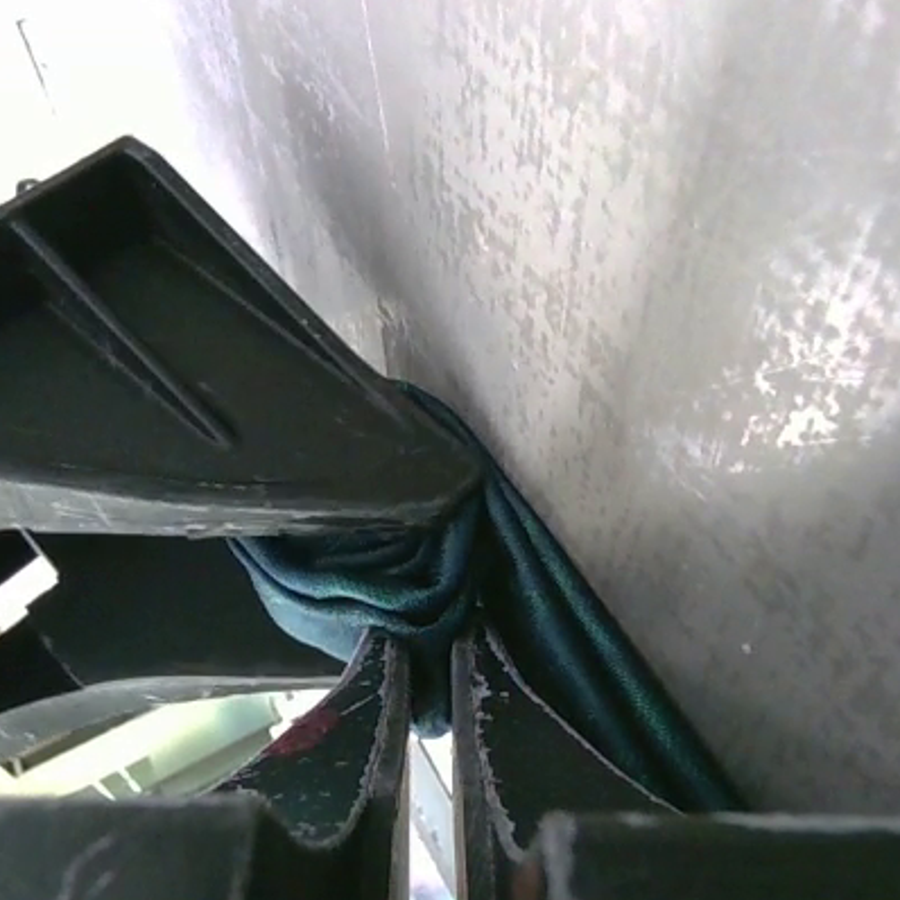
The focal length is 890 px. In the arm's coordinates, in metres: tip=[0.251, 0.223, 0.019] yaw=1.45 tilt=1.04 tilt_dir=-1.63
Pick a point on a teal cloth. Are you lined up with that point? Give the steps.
Teal cloth: at (414, 584)
Spot straight below the gripper: (445, 609)
Offset right in the picture ≈ 0.004 m
Offset up in the picture ≈ 0.022 m
Picture right, in the arm's axes = (cos(yaw), sin(yaw)) = (cos(1.45), sin(1.45)) = (0.121, 0.993)
Picture up, in the arm's axes = (-sin(yaw), cos(yaw)) = (-0.993, 0.121)
Move = offset right × picture right + offset up × picture up = 0.004 × (0.121, 0.993) + 0.022 × (-0.993, 0.121) = (-0.021, 0.007) m
Goal = tip + move = (0.251, 0.223) + (-0.021, 0.007) = (0.230, 0.230) m
Distance to move = √((-0.021)² + 0.007²) = 0.022 m
Lined up (within 0.02 m)? 0.022 ≥ 0.02, so no
